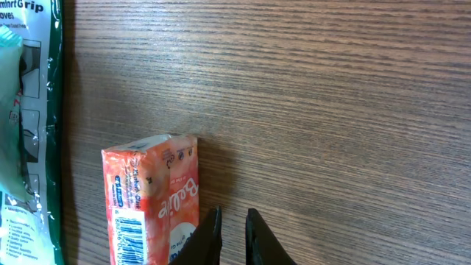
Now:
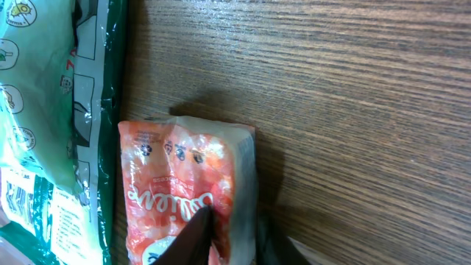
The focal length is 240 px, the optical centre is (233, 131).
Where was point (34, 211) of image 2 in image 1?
out of view
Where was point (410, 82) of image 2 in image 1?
[224, 101]
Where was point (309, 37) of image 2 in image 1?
[176, 80]
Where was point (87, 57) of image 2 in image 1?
[32, 97]
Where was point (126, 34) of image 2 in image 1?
[63, 78]
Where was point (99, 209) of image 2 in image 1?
[49, 211]
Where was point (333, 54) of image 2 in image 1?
[188, 89]
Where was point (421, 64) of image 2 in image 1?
[226, 92]
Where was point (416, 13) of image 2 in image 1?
[220, 68]
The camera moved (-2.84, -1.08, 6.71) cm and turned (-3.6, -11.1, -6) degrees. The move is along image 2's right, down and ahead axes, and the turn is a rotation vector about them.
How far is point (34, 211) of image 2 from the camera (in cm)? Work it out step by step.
Same point in image 1: out of view, so can't triangulate
Estimated depth ≈ 18.0 cm
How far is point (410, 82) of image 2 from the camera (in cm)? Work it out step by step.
Same point in image 1: (224, 101)
Lens distortion: small
Without the rotation = (224, 101) rotated by (3.6, 11.1, 6) degrees = (275, 87)
Shift in x = 275 - 410 = -135 px
Pixels from centre = 275 - 233 = 42 px
Depth = (focal length * move right - pixels from centre * move ahead) / shift = (240 * (-2.84) - 42 * 6.71) / (-135) = (-681.6 - 281.82) / (-135) = -963.42 / (-135) = 7.1 cm
